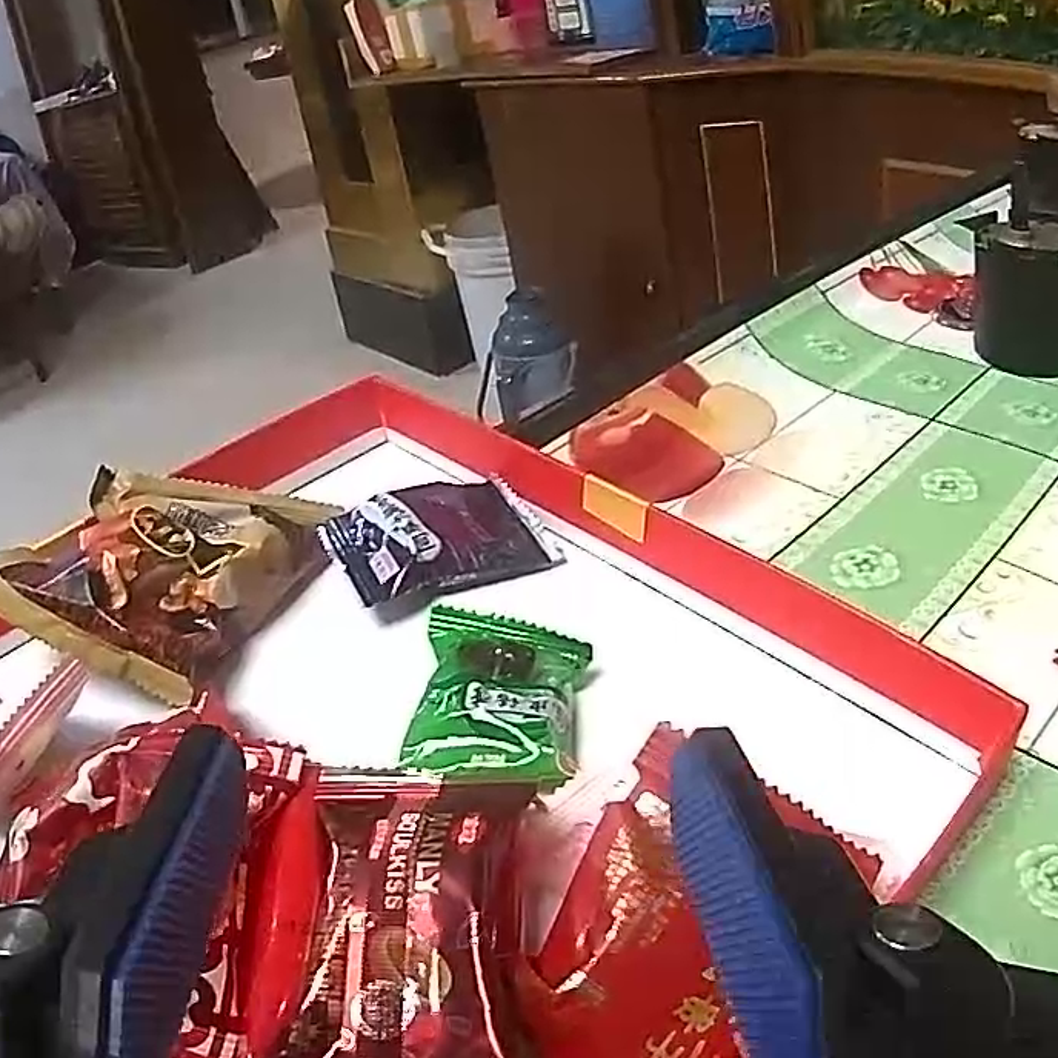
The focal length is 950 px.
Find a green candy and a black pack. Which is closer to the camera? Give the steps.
Green candy: pixel (499, 694), depth ≈ 22.8 cm
Black pack: pixel (434, 542), depth ≈ 28.3 cm
Compare the depths: 22.8 < 28.3
Answer: green candy
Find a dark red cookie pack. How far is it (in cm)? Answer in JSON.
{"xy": [388, 943], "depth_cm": 15.2}
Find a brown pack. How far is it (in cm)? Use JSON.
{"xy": [157, 588], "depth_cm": 26.1}
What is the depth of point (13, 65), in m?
4.206
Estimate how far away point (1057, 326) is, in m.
0.334
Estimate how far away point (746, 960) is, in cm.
8.1
